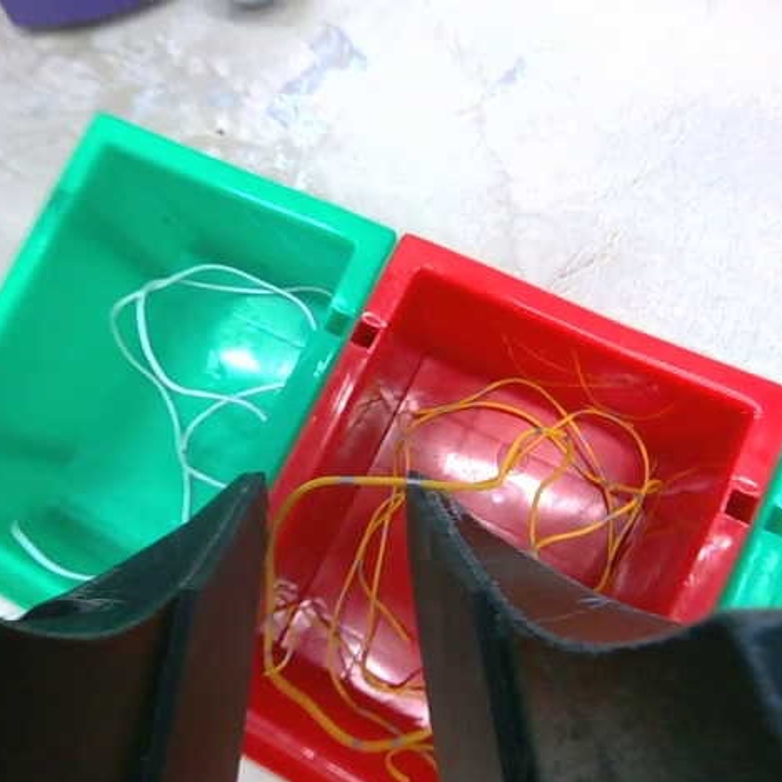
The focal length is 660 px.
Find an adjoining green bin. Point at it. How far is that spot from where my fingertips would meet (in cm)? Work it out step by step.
Where the fingertips would meet: pixel (333, 489), depth ≈ 14.9 cm
Adjoining green bin: pixel (47, 437), depth ≈ 25.9 cm
Forward = object depth - fingertip depth = 25.9 - 14.9 = 11.0 cm
Right of the fingertips ≈ -11.5 cm
Down from the fingertips ≈ -0.7 cm
Total distance = √(forward² + right² + down²) = √(11.0² + (-11.5)² + (-0.7)²) = 15.9 cm
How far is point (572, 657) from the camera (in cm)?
4.4
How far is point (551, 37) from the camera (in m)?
0.29
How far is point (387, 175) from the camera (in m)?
0.29
